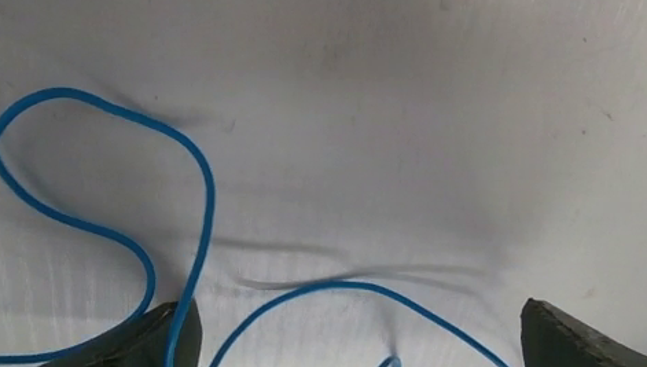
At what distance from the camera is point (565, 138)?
0.135 m

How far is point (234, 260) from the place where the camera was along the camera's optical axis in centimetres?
14.1

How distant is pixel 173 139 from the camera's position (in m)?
0.124

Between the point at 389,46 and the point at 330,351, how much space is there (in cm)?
8.5

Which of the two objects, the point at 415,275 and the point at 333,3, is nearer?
the point at 333,3

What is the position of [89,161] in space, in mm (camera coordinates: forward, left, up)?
(124, 47, 4)

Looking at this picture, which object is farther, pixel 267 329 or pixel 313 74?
pixel 267 329

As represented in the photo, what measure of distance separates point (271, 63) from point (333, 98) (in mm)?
14

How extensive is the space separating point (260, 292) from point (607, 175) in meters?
0.090

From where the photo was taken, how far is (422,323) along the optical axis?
160mm

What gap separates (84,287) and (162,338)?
29mm

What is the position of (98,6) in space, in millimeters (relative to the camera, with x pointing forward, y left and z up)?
(110, 39, 31)

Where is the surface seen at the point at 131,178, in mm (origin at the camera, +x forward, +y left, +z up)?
(127, 40, 1)

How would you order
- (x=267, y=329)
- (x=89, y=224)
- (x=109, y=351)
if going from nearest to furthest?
(x=109, y=351) → (x=89, y=224) → (x=267, y=329)

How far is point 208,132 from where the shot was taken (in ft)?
0.407

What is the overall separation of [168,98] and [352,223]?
0.049 metres

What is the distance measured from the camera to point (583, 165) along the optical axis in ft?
0.459

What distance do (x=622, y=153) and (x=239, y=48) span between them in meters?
0.093

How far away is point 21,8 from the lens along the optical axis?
10.8 cm

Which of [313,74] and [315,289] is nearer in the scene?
[313,74]

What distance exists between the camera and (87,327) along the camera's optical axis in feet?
0.478

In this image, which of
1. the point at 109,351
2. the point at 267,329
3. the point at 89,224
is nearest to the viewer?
the point at 109,351

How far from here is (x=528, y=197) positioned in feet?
0.468
